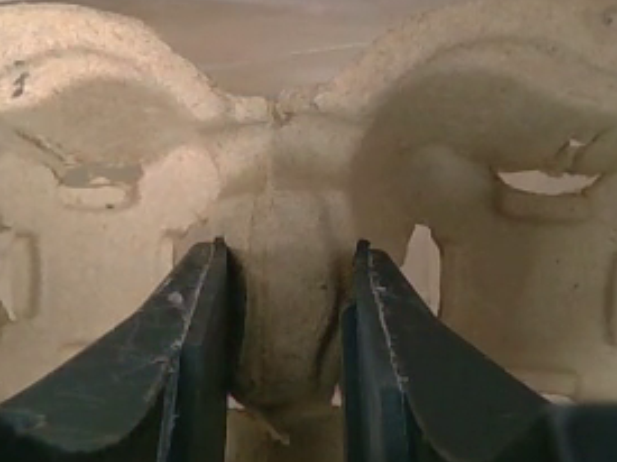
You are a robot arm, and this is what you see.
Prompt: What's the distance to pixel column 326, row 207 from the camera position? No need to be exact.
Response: approximately 137 millimeters

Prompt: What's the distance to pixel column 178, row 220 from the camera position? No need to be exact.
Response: approximately 178 millimeters

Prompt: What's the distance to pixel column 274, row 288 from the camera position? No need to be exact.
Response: approximately 135 millimeters

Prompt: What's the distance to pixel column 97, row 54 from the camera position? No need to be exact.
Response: approximately 146 millimeters

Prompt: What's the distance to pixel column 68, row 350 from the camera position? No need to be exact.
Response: approximately 184 millimeters

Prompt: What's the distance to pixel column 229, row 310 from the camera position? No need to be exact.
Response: approximately 135 millimeters

